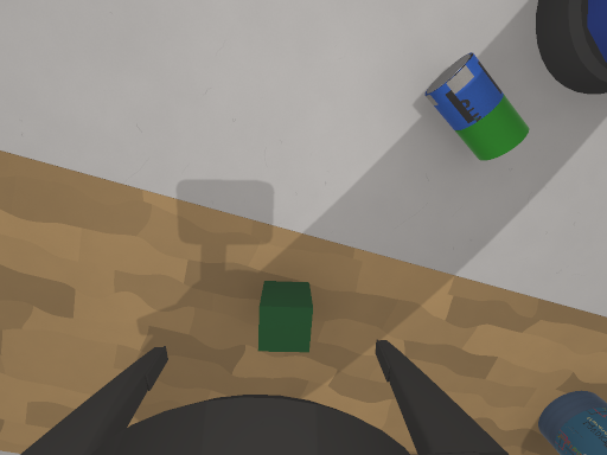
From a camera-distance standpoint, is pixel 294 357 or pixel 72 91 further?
pixel 294 357

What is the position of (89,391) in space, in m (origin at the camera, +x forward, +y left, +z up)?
(0.195, 0.158, -0.121)

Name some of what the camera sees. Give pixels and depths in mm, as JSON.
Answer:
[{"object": "battery", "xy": [477, 109], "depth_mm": 131}, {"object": "cube", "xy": [285, 316], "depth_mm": 151}]

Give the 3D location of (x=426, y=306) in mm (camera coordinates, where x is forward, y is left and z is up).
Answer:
(189, -88, -56)

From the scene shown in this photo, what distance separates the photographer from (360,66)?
145 millimetres

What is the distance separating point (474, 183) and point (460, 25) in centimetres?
8.7

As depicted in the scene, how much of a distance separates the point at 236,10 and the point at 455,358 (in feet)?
0.884

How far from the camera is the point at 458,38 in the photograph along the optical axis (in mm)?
144

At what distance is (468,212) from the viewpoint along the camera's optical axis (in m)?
0.172

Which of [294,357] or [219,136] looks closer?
[219,136]

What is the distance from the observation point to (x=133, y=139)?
0.490ft

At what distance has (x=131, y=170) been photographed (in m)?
0.154

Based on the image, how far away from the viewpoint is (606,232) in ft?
0.593

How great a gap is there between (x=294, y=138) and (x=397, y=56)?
0.071m

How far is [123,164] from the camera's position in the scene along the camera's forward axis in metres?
0.153

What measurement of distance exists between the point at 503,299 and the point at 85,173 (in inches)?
11.23

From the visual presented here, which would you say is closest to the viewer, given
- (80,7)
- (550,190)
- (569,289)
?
(80,7)

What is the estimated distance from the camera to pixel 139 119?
14.7 centimetres
